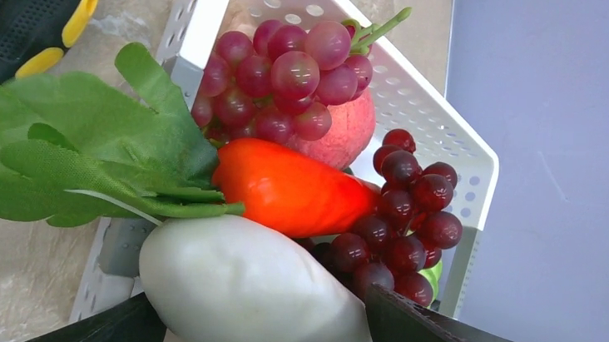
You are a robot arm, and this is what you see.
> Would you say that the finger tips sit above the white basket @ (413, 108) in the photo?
No.
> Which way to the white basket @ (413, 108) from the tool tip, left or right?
Relative to the gripper, the white basket is on the right.
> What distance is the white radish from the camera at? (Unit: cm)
The camera sees the white radish at a depth of 10.5 cm.
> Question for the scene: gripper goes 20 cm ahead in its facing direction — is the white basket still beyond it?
no
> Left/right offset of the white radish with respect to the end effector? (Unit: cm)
Seen from the wrist camera, the white radish is offset from the fingertips by 0.4 cm to the left.
